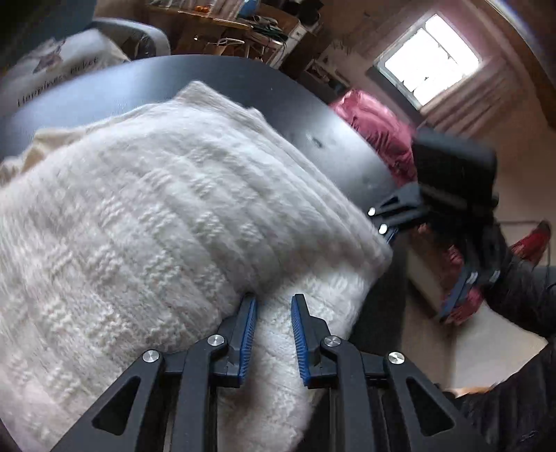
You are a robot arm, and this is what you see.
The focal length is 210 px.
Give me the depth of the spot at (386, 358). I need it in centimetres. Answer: 6.5 centimetres
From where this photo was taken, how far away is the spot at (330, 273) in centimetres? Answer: 13.6 centimetres
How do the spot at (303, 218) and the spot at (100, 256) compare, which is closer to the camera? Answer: The spot at (100, 256)
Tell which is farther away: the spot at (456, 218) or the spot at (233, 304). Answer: The spot at (456, 218)
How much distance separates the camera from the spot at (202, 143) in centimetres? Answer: 11.2 centimetres
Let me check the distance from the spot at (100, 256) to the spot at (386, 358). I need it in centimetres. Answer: 12.3 centimetres
